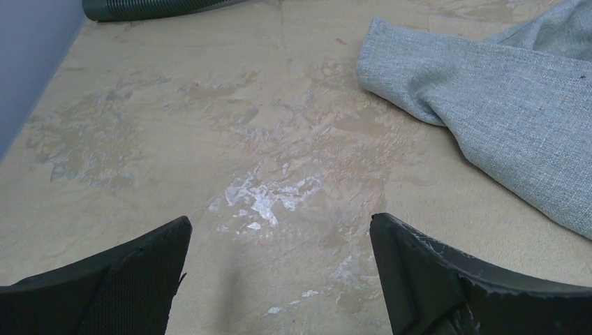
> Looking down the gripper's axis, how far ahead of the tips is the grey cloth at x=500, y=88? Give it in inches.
3.8 inches or so.
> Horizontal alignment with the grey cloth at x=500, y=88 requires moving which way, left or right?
For the grey cloth at x=500, y=88, it's right.
